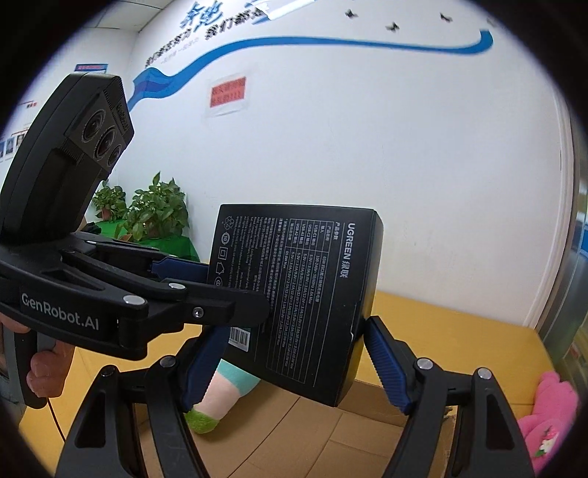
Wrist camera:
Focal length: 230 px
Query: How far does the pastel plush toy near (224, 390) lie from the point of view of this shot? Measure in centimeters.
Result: About 27.6 cm from the camera.
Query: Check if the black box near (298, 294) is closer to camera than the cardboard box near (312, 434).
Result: Yep
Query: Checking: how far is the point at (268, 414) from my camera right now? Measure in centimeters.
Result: 30.7 cm.
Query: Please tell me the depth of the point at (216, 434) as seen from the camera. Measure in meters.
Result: About 0.256 m.
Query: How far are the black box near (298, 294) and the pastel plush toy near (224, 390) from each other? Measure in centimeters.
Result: Estimated: 26.4 cm.
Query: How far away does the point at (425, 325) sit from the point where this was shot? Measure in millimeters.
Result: It's 557 mm away.
